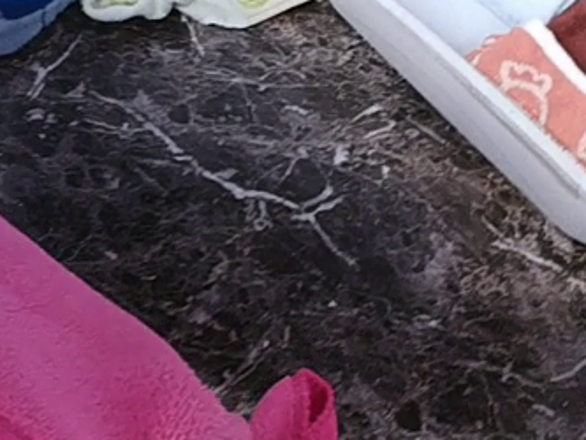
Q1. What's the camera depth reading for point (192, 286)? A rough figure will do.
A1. By my estimate, point (192, 286) is 35 cm from the camera.

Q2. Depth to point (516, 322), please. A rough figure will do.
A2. The estimated depth of point (516, 322) from the camera is 34 cm.

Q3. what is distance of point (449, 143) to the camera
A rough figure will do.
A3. The camera is separated from point (449, 143) by 40 cm.

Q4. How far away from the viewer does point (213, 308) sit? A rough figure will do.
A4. The estimated depth of point (213, 308) from the camera is 35 cm.

